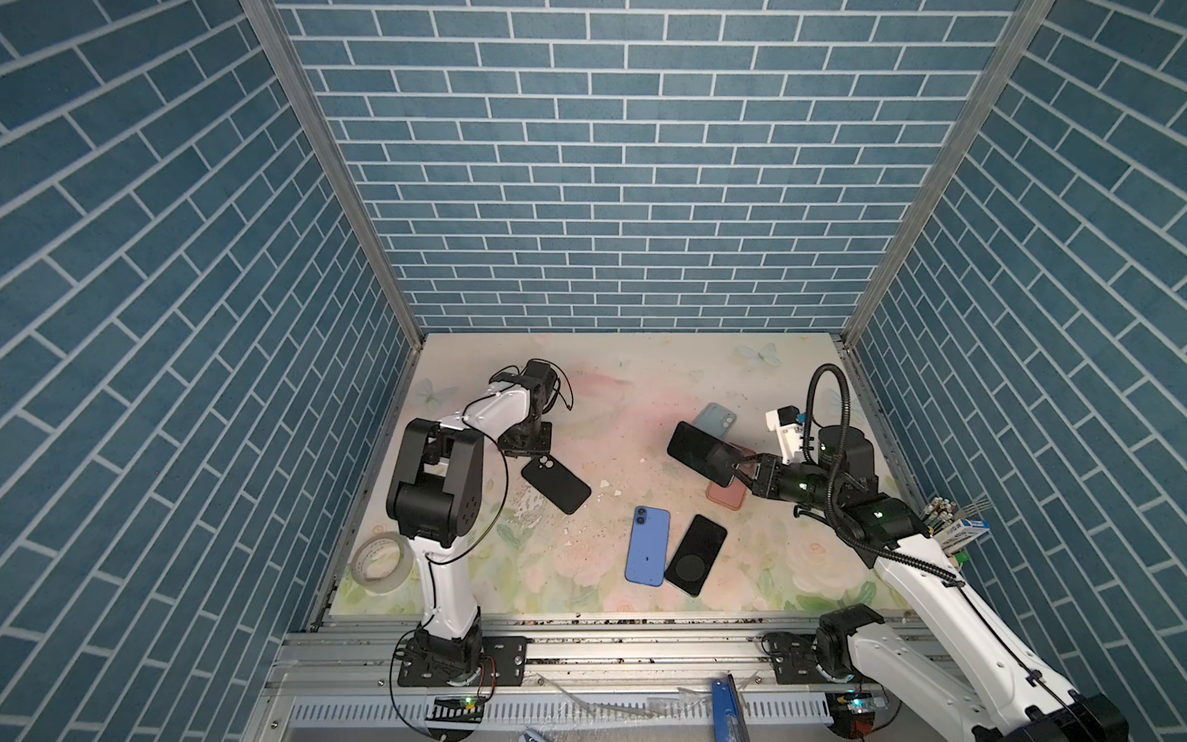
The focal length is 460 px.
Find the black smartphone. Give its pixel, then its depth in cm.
(690, 566), 84.9 cm
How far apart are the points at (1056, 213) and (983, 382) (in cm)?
29.1
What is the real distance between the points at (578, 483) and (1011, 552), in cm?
77.2
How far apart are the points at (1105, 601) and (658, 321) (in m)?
0.945
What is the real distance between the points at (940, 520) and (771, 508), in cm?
28.8
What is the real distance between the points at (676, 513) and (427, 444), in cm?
55.6
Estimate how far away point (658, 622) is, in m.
0.821
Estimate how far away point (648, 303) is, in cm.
118.7
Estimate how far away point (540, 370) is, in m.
0.836
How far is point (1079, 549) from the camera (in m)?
0.651
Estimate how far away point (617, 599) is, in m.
0.817
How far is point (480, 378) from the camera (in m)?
1.152
